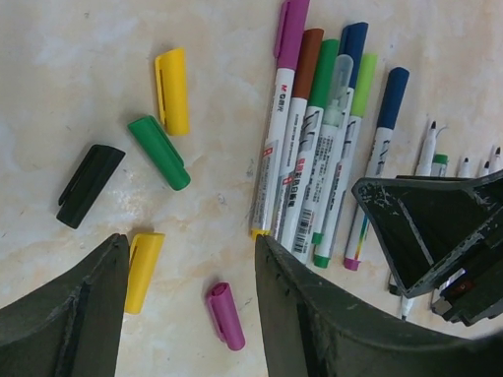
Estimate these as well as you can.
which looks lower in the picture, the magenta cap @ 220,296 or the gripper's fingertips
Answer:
the magenta cap @ 220,296
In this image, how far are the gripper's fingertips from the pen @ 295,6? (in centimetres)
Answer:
16.0 centimetres
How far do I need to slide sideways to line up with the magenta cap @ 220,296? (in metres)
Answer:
0.016 metres right
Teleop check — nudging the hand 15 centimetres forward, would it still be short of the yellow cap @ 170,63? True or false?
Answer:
false
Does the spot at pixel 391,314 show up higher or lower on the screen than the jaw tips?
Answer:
lower
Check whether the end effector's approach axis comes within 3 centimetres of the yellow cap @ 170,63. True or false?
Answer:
true
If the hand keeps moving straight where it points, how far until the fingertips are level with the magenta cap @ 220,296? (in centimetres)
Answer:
2.6 centimetres
